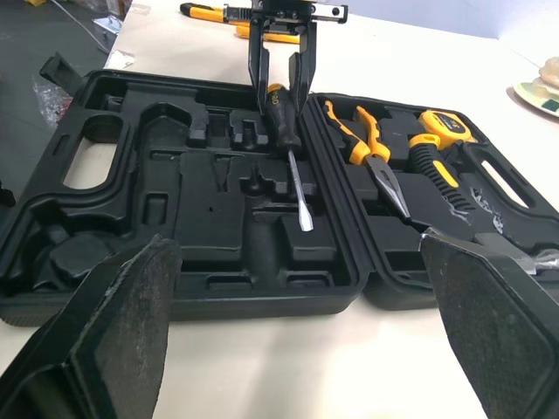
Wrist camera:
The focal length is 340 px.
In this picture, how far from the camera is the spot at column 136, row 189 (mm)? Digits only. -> 224
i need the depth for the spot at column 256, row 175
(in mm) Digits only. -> 252
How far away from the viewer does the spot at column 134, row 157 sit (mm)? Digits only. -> 235
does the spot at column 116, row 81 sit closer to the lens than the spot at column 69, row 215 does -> nope
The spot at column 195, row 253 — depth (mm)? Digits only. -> 194
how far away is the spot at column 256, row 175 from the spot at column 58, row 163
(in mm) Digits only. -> 126
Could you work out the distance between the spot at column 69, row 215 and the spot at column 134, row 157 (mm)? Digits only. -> 61
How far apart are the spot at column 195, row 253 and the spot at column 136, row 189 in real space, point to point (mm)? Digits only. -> 66
